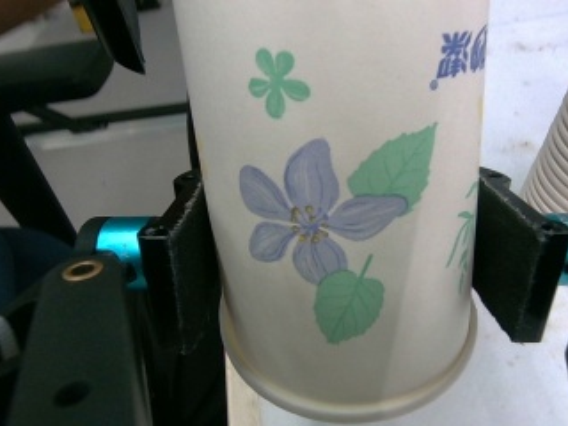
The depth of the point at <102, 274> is 7 centimeters.
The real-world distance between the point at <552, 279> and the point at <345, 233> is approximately 4 centimeters.
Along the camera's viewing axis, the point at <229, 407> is 18 centimeters out.
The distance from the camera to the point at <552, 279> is 7 centimeters.
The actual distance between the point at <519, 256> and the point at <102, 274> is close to 8 centimeters.
